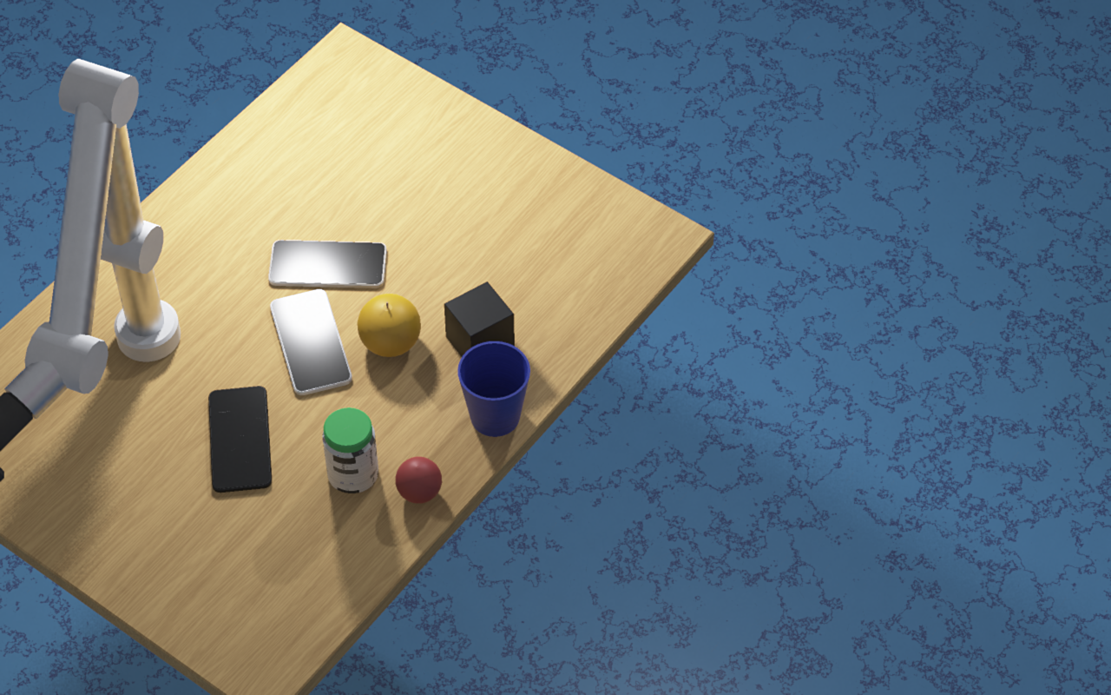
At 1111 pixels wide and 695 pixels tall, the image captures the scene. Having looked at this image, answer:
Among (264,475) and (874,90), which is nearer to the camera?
(264,475)

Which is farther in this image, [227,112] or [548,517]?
[227,112]

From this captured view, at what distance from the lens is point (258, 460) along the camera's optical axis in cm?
278.4

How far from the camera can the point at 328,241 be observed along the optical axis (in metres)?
2.99

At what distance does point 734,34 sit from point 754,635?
53.53 inches

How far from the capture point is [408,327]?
2.84 meters

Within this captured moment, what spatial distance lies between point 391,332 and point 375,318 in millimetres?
27

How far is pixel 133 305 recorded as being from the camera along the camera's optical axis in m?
2.81

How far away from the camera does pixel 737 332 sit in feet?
13.41

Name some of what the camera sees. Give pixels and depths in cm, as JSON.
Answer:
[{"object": "cup", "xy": [494, 386], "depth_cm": 283.4}, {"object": "ball", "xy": [418, 479], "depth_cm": 271.6}]

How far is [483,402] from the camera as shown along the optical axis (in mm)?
2739

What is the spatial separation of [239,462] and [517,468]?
3.858ft

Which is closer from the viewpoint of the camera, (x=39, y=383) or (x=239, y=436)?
(x=39, y=383)

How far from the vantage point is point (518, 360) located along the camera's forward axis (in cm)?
278.2

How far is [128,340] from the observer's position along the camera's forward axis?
2.86m

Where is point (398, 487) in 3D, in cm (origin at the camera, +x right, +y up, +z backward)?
(-18.9, -16.9, -273.0)

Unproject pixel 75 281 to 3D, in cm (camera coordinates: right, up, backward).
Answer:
(-52.1, 7.1, -246.1)

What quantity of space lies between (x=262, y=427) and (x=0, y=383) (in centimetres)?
34.4
